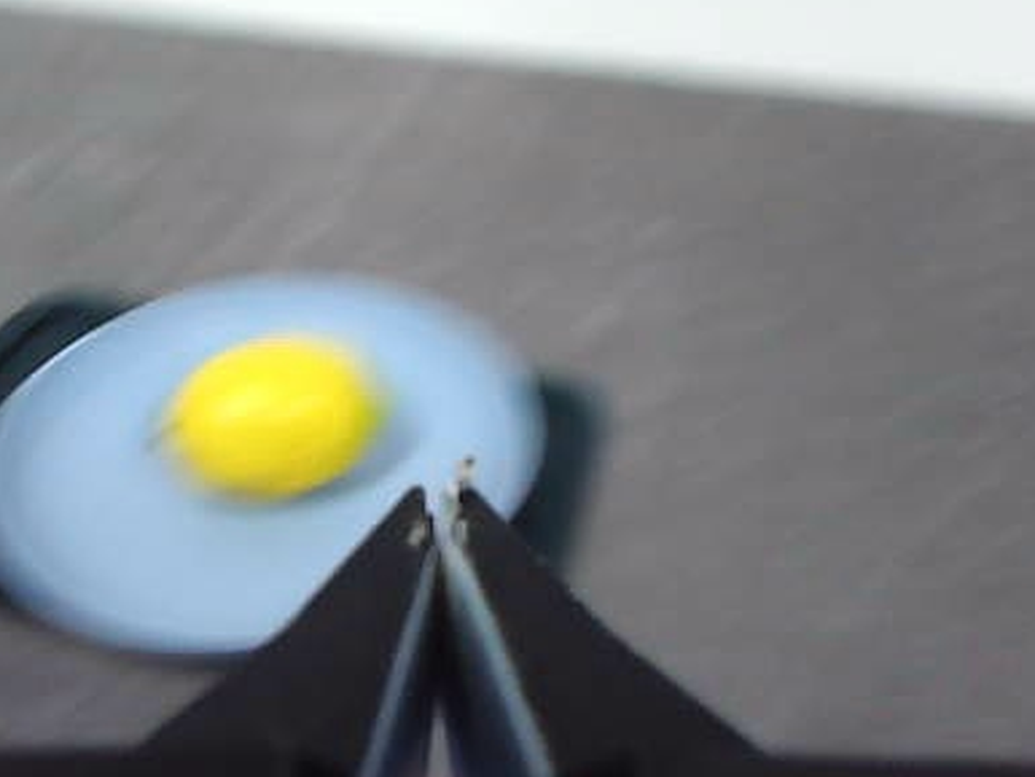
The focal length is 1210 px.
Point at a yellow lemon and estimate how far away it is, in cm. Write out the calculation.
Location: (272, 415)
Endpoints: (173, 451), (372, 385)
Apparent size = sqrt((372 - 173)^2 + (451 - 385)^2) = 210 px
True size: about 7.5 cm
Distance from the camera = focal length * true size / apparent size = 1210 * 7.5 / 210 = 43.2 cm
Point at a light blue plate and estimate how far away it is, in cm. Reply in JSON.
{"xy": [87, 528], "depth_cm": 44.4}
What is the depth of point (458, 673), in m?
0.11
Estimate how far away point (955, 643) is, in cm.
41.8
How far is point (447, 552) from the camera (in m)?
0.11
